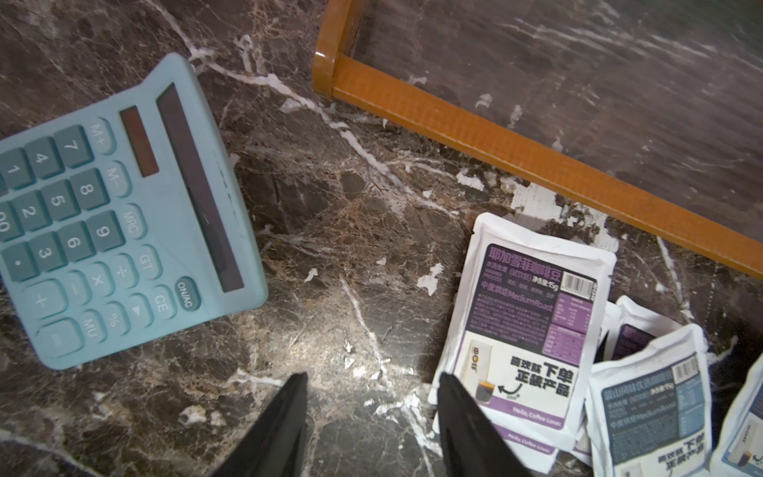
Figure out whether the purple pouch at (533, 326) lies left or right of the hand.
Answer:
right
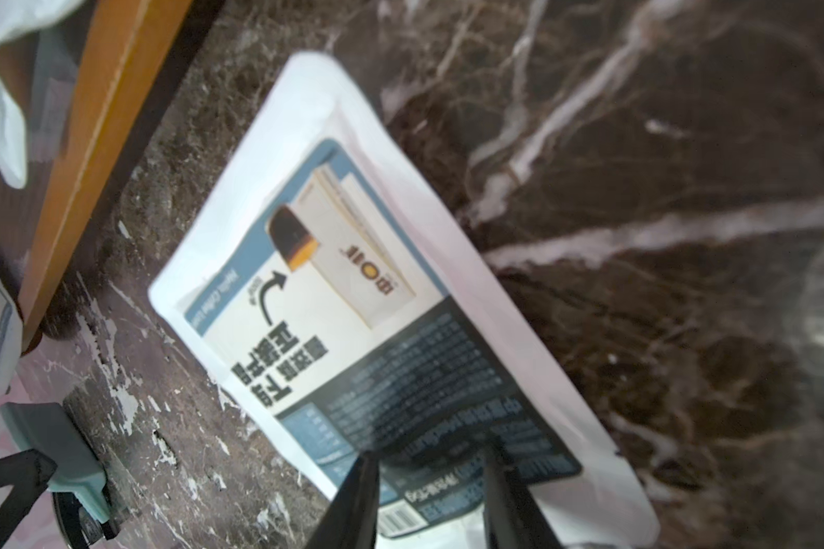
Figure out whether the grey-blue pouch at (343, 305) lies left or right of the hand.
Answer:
left
